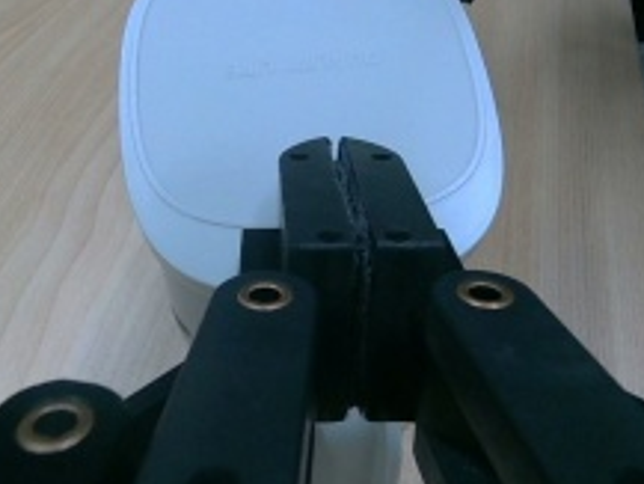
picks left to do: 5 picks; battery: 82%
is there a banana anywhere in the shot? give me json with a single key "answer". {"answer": "no"}
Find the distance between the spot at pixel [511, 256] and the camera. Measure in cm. About 26.2 cm
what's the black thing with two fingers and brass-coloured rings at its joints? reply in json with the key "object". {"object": "robot gripper"}
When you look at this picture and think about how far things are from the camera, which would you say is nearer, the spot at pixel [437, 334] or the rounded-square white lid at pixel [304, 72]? The spot at pixel [437, 334]
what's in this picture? a black robot gripper with its fingers closed is in front of a white container with a rounded lid, on a light wood-grain surface.
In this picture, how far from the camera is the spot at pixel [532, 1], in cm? About 38.3 cm
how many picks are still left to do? there are 5 picks left to do.
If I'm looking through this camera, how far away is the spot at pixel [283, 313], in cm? About 7.5 cm
